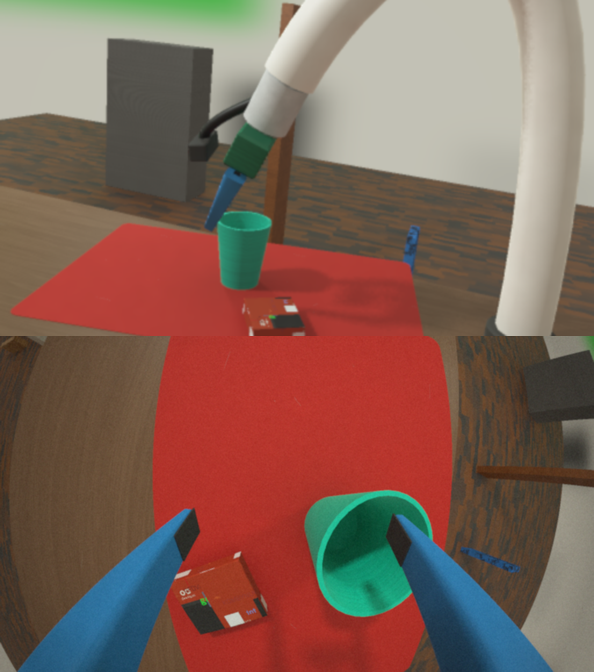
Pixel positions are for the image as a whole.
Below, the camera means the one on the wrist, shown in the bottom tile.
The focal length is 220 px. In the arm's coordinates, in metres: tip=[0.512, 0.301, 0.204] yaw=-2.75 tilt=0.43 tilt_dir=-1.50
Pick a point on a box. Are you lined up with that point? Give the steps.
Box: pixel (219, 594)
Going straight down, the gripper lands at: (274, 496)
Gap right in the picture ≈ -0.051 m
Gap up in the picture ≈ -0.088 m
Picture right, in the arm's axes = (cos(yaw), sin(yaw)) = (cos(-2.75), sin(-2.75)) = (-0.924, -0.382)
Picture up, in the arm's axes = (-sin(yaw), cos(yaw)) = (0.382, -0.924)
Move = gap right * picture right + gap up * picture up = -0.051 * (-0.924, -0.382) + (-0.088) * (0.382, -0.924) = (0.014, 0.101) m
Target = tip + move = (0.512, 0.301) + (0.014, 0.101) = (0.526, 0.402) m
Length of the move = sqrt(0.014^2 + 0.101^2) = 0.102 m
Lined up (within 0.02 m)? 0.102 >= 0.02, so no
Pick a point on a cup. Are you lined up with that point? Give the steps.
Cup: pixel (360, 549)
Going straight down, the gripper lands at: (274, 496)
Gap right in the picture ≈ 0.077 m
Gap up in the picture ≈ -0.045 m
Picture right, in the arm's axes = (cos(yaw), sin(yaw)) = (cos(-2.75), sin(-2.75)) = (-0.924, -0.382)
Picture up, in the arm's axes = (-sin(yaw), cos(yaw)) = (0.382, -0.924)
Move = gap right * picture right + gap up * picture up = 0.077 * (-0.924, -0.382) + (-0.045) * (0.382, -0.924) = (-0.088, 0.012) m
Target = tip + move = (0.512, 0.301) + (-0.088, 0.012) = (0.424, 0.313) m
Length of the move = sqrt((-0.088)^2 + 0.012^2) = 0.089 m
Lined up (within 0.02 m)? 0.089 >= 0.02, so no
